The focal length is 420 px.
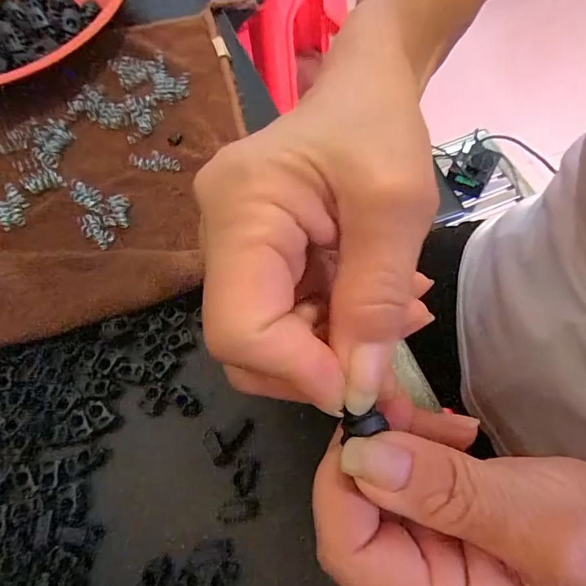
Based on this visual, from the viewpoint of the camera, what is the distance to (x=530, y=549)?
103mm

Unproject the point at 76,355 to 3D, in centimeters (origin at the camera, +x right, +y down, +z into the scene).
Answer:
(-10.8, 3.1, 21.3)

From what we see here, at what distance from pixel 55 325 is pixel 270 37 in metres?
0.910

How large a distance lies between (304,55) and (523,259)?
1311 mm

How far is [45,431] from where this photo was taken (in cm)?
19.9

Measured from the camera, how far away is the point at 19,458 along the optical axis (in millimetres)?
194

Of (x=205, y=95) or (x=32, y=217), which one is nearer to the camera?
(x=32, y=217)

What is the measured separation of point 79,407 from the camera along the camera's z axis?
0.202m

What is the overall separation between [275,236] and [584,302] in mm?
234

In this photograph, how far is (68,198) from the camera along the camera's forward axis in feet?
0.854

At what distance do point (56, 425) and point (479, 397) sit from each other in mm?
273

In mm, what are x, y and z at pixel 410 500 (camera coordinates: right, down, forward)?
(33, 59, 115)

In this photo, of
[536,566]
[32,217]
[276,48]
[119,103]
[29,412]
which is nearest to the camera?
[536,566]

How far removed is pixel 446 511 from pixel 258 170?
10.6 cm

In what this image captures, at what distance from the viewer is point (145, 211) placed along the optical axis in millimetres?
254

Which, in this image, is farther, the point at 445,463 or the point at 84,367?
the point at 84,367

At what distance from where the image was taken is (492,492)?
4.30 inches

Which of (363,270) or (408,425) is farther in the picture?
(408,425)

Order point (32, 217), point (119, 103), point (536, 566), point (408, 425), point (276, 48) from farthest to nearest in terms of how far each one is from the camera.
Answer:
1. point (276, 48)
2. point (119, 103)
3. point (32, 217)
4. point (408, 425)
5. point (536, 566)

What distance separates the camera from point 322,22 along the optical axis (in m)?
1.182

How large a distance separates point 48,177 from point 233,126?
0.390 ft

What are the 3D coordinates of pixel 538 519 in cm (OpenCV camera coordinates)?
(6.4, 5.9, 10.3)

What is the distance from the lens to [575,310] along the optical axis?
0.831 ft
